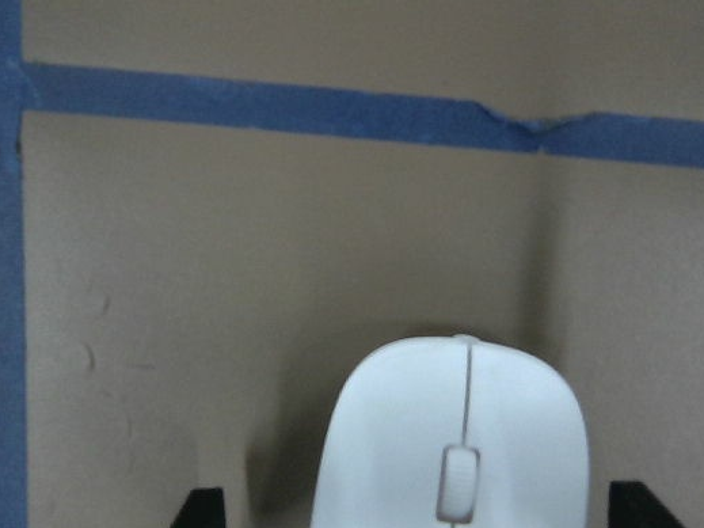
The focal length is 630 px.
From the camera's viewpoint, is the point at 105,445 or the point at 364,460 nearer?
the point at 364,460

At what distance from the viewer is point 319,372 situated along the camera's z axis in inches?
5.84

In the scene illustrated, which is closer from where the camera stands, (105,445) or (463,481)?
(463,481)

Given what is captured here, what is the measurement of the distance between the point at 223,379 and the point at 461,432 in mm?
57

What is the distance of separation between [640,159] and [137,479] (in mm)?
140

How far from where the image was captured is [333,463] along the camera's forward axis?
0.428 ft

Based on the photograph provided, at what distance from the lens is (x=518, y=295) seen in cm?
14.4

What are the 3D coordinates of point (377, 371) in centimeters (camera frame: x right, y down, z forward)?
(0.5, 2.3, 13.2)

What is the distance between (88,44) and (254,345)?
2.95 inches

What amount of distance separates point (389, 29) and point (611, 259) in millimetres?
71

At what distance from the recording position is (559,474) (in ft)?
0.431

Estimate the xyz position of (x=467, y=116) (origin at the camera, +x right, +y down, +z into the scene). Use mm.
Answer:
(25, -32, 137)

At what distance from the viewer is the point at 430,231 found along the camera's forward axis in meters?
0.142

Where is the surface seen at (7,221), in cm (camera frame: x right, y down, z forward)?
(-7.8, -0.9, 14.4)

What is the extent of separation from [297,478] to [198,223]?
6.6cm

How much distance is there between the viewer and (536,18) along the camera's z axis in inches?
5.23

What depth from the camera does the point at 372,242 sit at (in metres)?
0.142

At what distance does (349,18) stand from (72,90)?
0.203 ft

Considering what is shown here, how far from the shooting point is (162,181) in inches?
5.56

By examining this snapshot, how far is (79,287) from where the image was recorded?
146 mm
